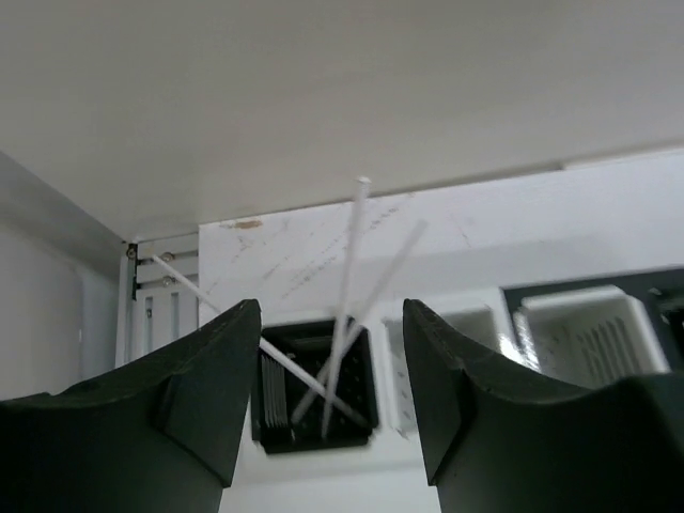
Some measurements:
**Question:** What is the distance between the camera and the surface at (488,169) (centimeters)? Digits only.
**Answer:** 46.2

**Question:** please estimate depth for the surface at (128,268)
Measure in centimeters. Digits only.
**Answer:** 48.6

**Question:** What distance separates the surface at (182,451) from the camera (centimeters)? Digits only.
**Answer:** 8.0

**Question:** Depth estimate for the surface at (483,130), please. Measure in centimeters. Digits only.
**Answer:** 39.2

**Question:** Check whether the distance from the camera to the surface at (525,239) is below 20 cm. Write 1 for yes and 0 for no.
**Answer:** 0

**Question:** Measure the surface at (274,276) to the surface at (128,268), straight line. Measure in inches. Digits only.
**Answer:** 7.1

